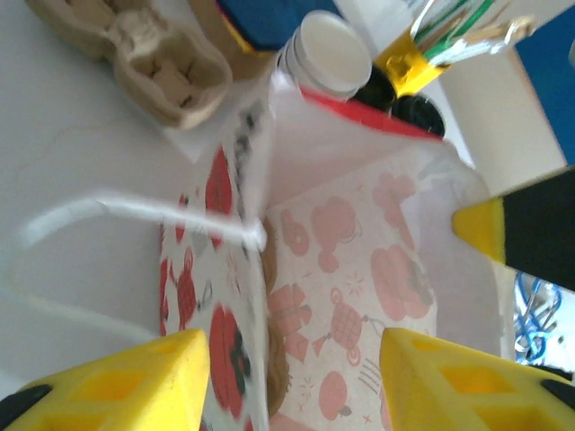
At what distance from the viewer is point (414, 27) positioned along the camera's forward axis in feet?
1.74

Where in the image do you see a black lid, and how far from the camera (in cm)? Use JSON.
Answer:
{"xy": [419, 113], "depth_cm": 46.2}

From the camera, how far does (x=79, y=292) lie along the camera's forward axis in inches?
12.67

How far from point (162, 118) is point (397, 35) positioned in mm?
594

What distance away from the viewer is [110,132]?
378mm

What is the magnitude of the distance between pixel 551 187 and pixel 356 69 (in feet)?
0.82

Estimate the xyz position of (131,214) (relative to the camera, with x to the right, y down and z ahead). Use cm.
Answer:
(-16.2, -0.1, 36.4)

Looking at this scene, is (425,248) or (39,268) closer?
(425,248)

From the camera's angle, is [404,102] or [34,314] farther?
[404,102]

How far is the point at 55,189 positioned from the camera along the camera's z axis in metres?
0.34

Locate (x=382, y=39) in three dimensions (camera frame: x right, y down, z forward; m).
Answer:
(0.189, -0.351, 0.704)

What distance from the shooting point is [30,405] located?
0.191ft

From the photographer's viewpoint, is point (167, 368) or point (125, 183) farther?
point (125, 183)

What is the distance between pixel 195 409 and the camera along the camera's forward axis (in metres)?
0.08

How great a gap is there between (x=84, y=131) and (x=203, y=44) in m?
0.16

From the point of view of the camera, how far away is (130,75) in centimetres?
33.8

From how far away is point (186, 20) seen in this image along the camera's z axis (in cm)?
46.5

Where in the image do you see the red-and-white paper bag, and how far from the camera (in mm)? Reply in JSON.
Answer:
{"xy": [358, 225], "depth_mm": 226}

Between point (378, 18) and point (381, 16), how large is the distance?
1.2 centimetres
